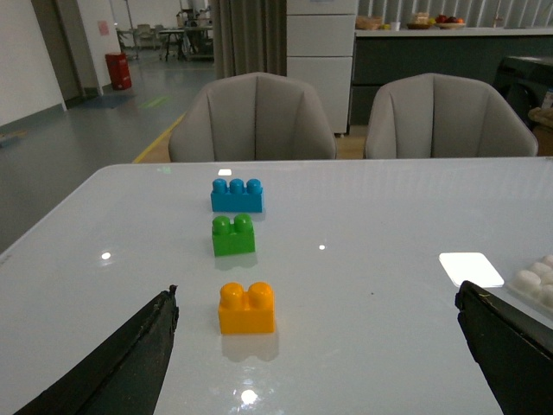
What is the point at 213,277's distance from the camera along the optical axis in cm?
49.5

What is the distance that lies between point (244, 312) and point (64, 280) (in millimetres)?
299

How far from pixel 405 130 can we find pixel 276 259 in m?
0.707

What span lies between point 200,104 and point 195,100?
1.9 cm

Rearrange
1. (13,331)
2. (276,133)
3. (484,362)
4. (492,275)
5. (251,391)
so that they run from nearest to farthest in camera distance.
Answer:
(484,362) → (251,391) → (13,331) → (492,275) → (276,133)

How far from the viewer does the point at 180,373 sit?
1.188 ft

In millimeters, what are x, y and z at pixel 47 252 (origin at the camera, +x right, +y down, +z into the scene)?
(-375, 66, 560)

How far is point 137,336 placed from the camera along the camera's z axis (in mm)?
78

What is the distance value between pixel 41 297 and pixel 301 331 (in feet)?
1.176

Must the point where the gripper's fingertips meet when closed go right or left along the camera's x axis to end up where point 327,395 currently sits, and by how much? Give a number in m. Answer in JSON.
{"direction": "right", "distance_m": 0.041}

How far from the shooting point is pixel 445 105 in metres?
1.015

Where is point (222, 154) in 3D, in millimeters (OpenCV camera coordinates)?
(-168, -179, 1063)

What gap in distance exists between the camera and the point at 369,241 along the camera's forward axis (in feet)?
1.853

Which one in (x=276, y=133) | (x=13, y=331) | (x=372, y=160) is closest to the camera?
(x=13, y=331)

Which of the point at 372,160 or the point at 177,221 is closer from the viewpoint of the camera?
the point at 177,221

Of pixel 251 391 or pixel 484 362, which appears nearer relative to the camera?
pixel 484 362

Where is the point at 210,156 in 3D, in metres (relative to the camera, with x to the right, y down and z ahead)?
(-0.202, -0.169, 1.049)

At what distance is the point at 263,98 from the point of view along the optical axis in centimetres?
102.1

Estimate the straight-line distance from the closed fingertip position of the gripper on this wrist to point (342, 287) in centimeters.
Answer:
38.6

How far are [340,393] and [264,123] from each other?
832mm

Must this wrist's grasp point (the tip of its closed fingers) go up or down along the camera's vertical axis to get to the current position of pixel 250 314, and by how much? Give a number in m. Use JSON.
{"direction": "down", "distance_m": 0.092}

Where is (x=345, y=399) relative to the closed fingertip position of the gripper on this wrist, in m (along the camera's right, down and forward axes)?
(0.058, 0.161, 0.234)

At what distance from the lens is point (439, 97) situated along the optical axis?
1018mm

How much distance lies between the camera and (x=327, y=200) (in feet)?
2.283

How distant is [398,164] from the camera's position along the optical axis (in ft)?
2.786

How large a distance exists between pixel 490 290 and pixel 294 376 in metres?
0.292

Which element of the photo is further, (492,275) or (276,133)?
(276,133)
